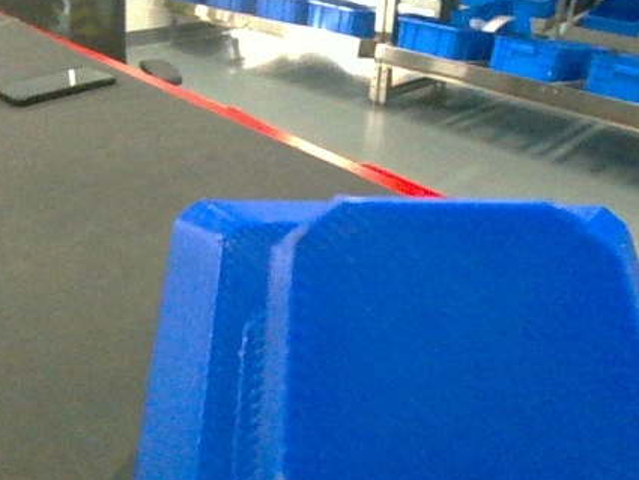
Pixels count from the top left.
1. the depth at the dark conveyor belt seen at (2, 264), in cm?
50.7
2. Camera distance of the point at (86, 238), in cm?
55.3
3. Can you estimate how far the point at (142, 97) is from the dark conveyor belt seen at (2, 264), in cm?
47.1
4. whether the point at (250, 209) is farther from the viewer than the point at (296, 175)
nope
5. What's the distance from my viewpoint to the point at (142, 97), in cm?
91.5
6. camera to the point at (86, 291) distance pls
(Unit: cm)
47.9
